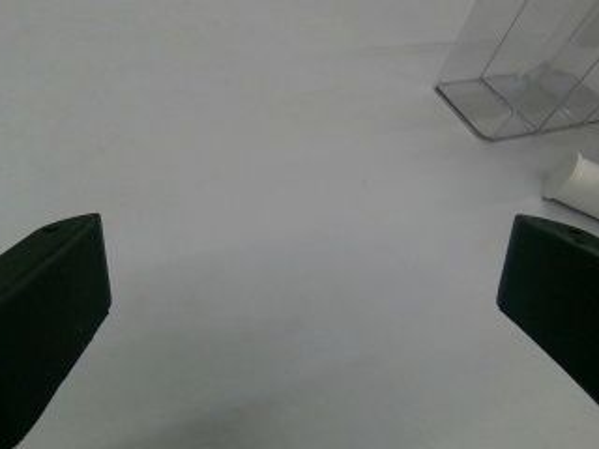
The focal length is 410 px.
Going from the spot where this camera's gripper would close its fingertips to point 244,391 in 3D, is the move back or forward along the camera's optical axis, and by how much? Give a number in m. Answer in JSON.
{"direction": "forward", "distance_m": 0.031}

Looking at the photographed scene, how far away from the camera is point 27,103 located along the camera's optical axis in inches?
8.15

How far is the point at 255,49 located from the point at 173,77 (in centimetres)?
6.4

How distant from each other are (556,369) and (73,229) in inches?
7.34

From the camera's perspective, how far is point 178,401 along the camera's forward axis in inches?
5.40

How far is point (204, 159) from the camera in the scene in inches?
8.10

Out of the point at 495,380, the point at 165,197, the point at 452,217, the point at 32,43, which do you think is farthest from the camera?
the point at 32,43

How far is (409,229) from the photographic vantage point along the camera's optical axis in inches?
7.97

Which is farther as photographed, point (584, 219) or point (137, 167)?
point (584, 219)

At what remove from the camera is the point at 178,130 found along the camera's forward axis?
0.706 feet

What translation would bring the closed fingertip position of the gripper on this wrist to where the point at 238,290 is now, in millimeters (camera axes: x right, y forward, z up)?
(-29, 54, -25)

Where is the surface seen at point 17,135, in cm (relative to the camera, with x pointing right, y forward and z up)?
(-14.0, 19.4, 4.4)

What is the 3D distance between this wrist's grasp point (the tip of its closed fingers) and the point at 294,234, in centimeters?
7.7

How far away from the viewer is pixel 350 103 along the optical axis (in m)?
0.256

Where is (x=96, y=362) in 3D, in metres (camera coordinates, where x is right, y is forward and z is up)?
(-0.072, 0.139, -0.049)

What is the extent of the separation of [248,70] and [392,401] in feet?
0.680

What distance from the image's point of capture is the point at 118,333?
0.481 ft

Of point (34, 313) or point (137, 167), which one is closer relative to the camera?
point (34, 313)

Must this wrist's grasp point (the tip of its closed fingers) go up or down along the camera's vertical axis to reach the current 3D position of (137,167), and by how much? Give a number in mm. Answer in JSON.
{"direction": "up", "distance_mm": 30}

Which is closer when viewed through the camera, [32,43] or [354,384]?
[354,384]

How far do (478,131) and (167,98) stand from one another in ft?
0.625

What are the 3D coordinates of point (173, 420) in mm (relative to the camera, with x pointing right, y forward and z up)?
(-42, 133, -66)

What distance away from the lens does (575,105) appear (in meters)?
0.265

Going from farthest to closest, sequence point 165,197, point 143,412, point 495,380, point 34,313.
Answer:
point 165,197 > point 495,380 > point 143,412 > point 34,313

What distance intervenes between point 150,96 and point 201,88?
0.098 feet

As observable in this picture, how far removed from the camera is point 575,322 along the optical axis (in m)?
0.079

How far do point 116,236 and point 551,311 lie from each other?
15.6 cm
